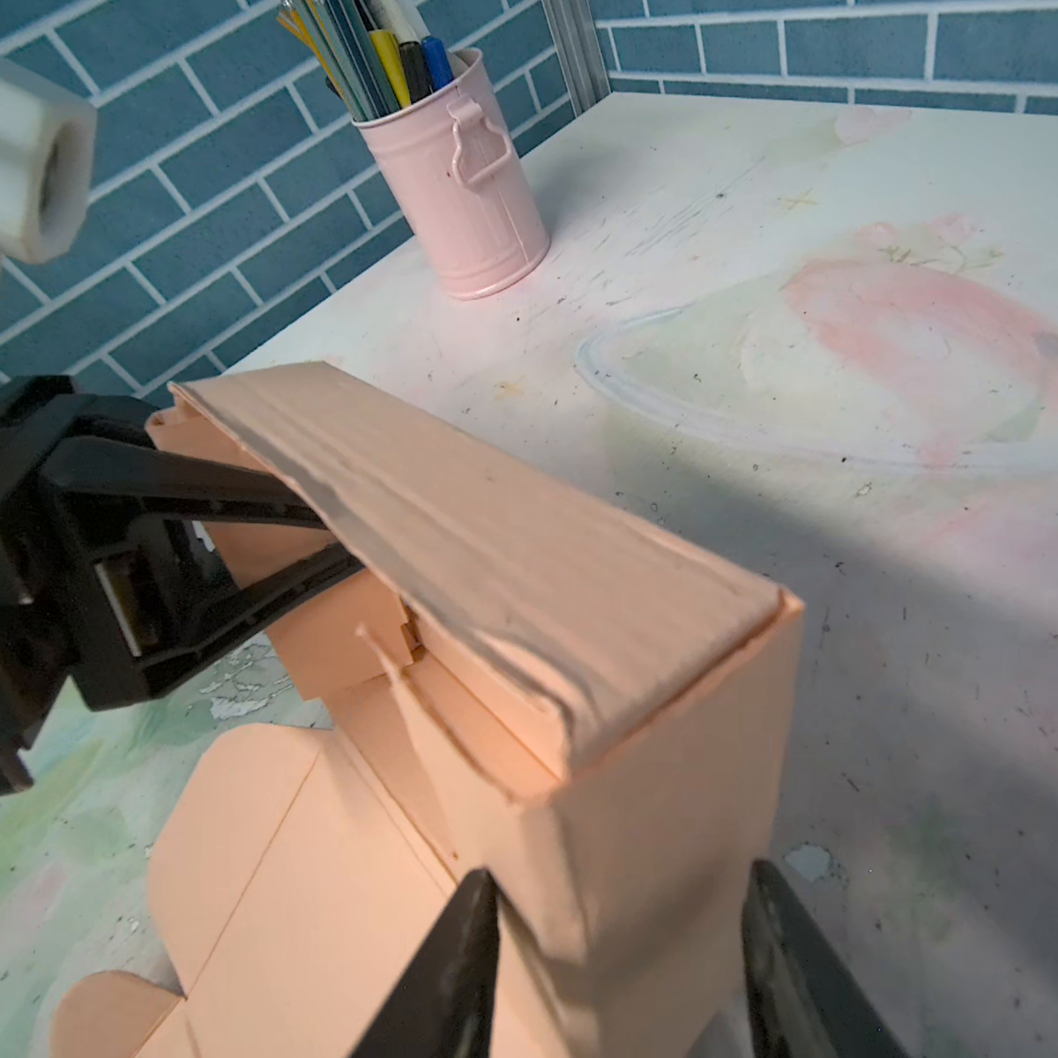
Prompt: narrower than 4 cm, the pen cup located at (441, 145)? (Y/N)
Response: N

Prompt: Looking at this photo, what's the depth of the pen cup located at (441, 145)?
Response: 382 mm

